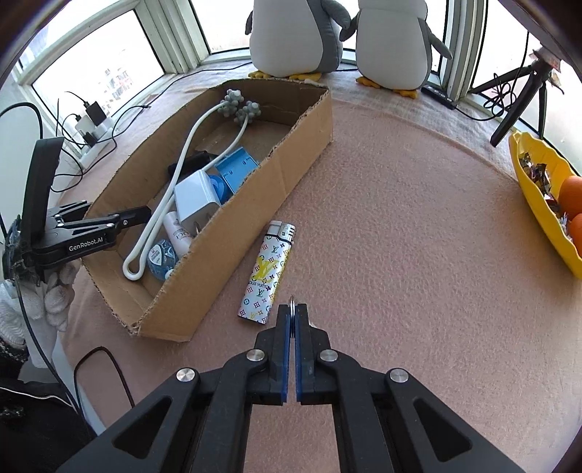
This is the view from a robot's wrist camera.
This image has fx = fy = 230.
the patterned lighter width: 22 millimetres.
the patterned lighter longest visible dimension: 80 millimetres.
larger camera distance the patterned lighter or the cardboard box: The patterned lighter.
